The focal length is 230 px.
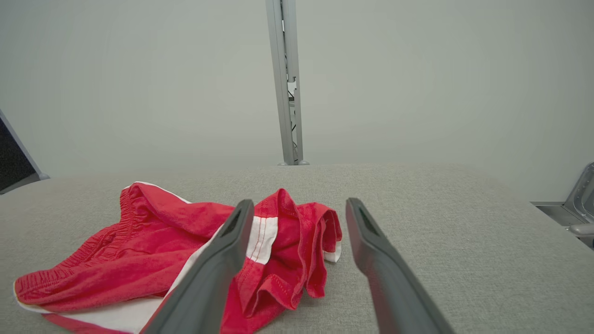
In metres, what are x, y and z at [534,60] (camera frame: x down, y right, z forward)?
(-0.327, 0.620, 0.560)

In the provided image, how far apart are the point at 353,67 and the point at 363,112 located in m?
0.128

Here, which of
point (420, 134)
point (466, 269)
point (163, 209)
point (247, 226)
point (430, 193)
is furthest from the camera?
point (420, 134)

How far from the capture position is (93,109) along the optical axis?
0.721 m

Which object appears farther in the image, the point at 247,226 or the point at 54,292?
the point at 54,292

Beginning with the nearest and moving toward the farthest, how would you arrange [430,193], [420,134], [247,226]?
1. [247,226]
2. [430,193]
3. [420,134]

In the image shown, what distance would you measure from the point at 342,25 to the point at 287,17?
14.3 cm

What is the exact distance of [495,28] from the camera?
0.540 m

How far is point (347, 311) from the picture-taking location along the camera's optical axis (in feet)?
0.662

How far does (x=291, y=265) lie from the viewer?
21.0cm

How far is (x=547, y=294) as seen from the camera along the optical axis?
202 millimetres

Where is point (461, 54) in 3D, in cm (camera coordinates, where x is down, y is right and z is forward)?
(-34.2, 43.0, 57.9)

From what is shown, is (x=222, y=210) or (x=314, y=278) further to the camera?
(x=222, y=210)

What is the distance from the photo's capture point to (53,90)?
69.2 cm

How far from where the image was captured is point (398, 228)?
285 millimetres

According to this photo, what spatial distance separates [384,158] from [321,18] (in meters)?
0.440

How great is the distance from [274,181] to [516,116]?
29.30 inches

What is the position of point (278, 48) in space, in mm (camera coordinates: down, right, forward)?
(-368, -48, 613)

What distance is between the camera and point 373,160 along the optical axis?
755 mm

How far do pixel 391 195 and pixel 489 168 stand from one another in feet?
2.036

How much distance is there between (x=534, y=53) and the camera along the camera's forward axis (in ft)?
1.809

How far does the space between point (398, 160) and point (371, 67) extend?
0.302m

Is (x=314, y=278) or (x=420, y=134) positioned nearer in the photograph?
(x=314, y=278)
